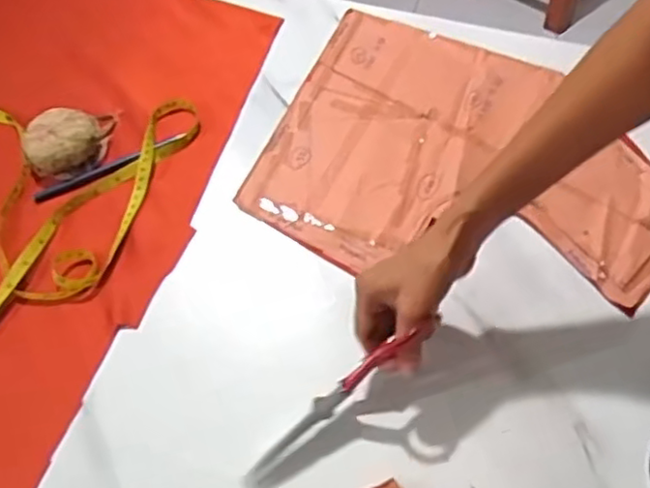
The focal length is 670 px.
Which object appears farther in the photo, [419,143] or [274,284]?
[419,143]

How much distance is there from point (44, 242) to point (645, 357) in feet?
1.807

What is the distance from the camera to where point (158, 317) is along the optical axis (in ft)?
2.000

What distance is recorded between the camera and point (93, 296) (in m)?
0.624

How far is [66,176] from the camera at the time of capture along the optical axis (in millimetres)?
683

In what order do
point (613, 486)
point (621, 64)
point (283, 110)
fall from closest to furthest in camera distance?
point (621, 64) < point (613, 486) < point (283, 110)

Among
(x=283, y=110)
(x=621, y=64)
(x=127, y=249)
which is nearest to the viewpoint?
(x=621, y=64)

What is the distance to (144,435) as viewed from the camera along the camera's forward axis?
0.555 meters

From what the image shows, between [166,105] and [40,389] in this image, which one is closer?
[40,389]

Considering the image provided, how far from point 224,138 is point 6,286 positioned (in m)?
0.255

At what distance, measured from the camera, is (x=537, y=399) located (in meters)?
0.562

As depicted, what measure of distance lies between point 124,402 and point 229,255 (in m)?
0.164

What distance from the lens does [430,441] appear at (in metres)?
0.547

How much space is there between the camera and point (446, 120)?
0.707 meters

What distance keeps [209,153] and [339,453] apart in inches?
13.19

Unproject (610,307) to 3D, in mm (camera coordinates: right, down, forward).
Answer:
(255, 56, 596)

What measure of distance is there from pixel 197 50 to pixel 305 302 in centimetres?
33.3

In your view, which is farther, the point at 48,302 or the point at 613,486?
the point at 48,302

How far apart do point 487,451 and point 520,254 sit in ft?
0.612

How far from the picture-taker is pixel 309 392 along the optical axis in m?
0.580

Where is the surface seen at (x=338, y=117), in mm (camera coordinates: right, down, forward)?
(14, -135, 714)

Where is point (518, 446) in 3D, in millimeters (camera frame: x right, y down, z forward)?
(157, 164, 544)

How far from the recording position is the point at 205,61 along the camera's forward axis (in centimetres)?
75.5
